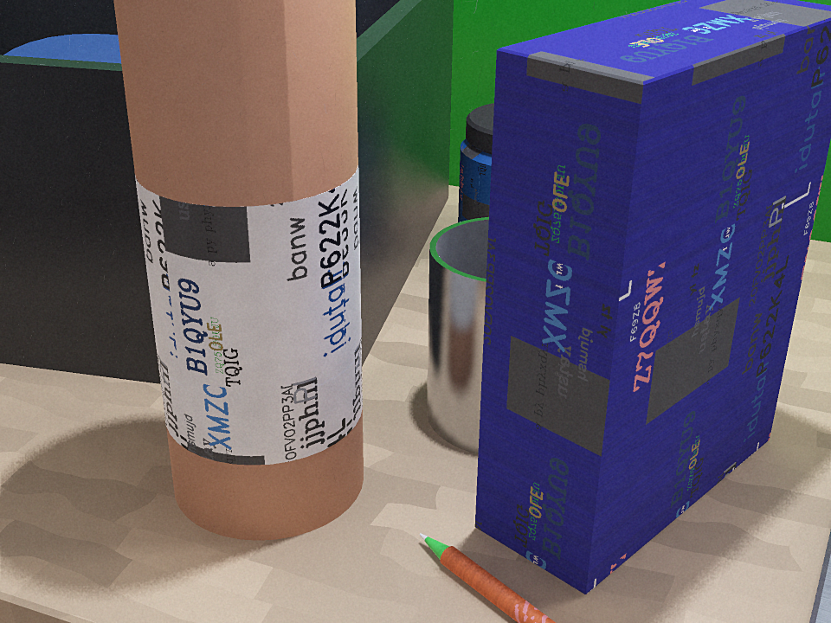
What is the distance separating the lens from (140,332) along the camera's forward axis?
55.0 cm

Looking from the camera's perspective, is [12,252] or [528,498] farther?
[12,252]

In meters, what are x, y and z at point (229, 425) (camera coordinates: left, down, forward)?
(0.075, 0.046, 0.425)

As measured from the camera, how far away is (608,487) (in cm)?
40.5

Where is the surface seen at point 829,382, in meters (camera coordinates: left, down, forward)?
(-0.226, 0.039, 0.571)

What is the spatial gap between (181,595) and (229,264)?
138mm

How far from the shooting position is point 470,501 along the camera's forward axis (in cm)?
47.7

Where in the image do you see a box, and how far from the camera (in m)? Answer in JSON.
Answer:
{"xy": [642, 266], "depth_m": 0.365}

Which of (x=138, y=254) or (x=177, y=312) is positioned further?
(x=138, y=254)

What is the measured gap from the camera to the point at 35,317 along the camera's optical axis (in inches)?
22.07

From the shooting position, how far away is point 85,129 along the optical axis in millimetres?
501

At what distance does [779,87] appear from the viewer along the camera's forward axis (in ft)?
1.296

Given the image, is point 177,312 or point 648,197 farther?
point 177,312

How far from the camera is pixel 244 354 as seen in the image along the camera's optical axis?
40.8 centimetres

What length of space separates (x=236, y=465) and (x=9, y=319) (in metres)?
0.204

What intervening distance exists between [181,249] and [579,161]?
151 mm

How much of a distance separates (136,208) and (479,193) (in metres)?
0.218

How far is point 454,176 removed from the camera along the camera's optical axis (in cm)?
106.2
